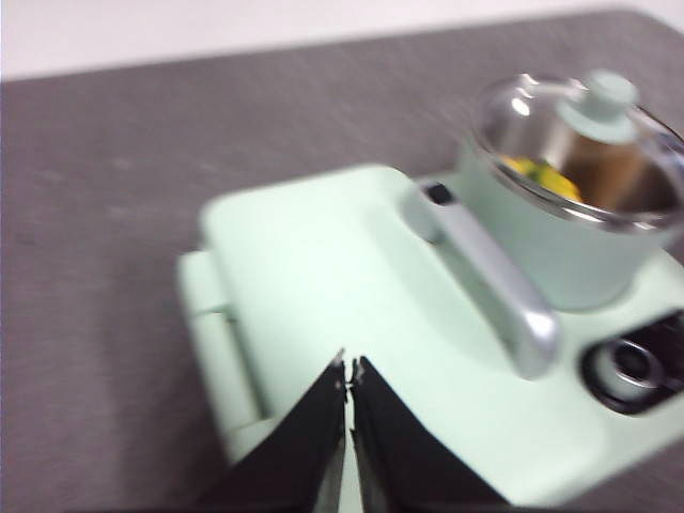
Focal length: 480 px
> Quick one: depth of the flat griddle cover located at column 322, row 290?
11.8 in.
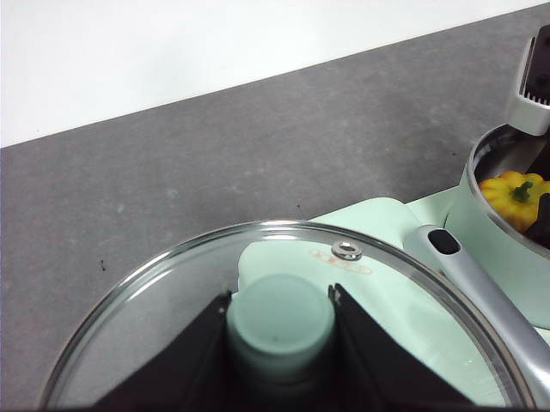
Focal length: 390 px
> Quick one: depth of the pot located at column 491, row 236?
11.2 in.
